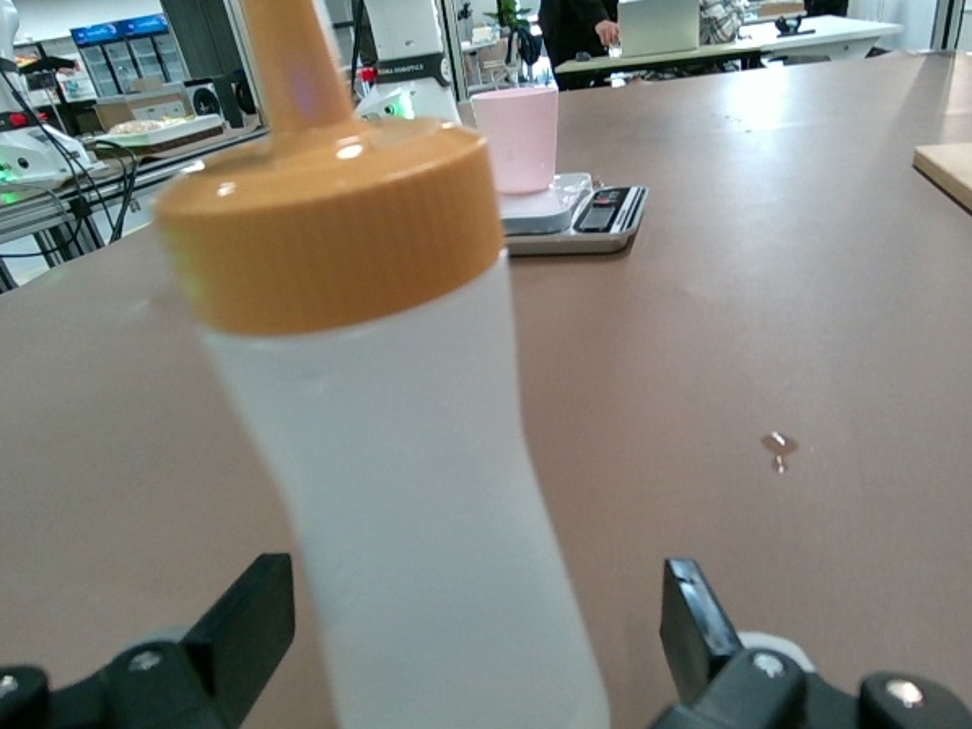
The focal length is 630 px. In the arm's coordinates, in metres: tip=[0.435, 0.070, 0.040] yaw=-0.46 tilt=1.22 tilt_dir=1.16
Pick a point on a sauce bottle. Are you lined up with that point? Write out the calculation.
Sauce bottle: at (391, 436)
Spot straight below the gripper: (512, 687)
Gap right in the image ≈ 0.000 m
Gap up in the image ≈ -0.040 m (measured parallel to the ground, though from here the point appears above the landing spot)
Image right, in the arm's axes = (cos(yaw), sin(yaw)) = (cos(-0.46), sin(-0.46)) = (0.896, -0.444)
Image up, in the arm's axes = (-sin(yaw), cos(yaw)) = (0.444, 0.896)
Move = gap right × image right + gap up × image up = 0.000 × (0.896, -0.444) + (-0.040) × (0.444, 0.896) = (-0.018, -0.036) m
Target = tip + move = (0.435, 0.070) + (-0.018, -0.036) = (0.417, 0.034) m
Length of the move = √((-0.018)² + (-0.036)²) = 0.040 m
Lined up (within 0.02 m)? 0.040 ≥ 0.02, so no
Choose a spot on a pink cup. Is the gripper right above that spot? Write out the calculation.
Pink cup: at (516, 137)
Spot straight below the gripper: (512, 687)
Gap right in the image ≈ 0.016 m
Gap up in the image ≈ 0.431 m
Image right, in the arm's axes = (cos(yaw), sin(yaw)) = (cos(-0.46), sin(-0.46)) = (0.896, -0.444)
Image up, in the arm's axes = (-sin(yaw), cos(yaw)) = (0.444, 0.896)
Move = gap right × image right + gap up × image up = 0.016 × (0.896, -0.444) + 0.431 × (0.444, 0.896) = (0.206, 0.379) m
Target = tip + move = (0.435, 0.070) + (0.206, 0.379) = (0.641, 0.449) m
Length of the move = √(0.206² + 0.379²) = 0.431 m
Lined up (within 0.02 m)? 0.431 ≥ 0.02, so no
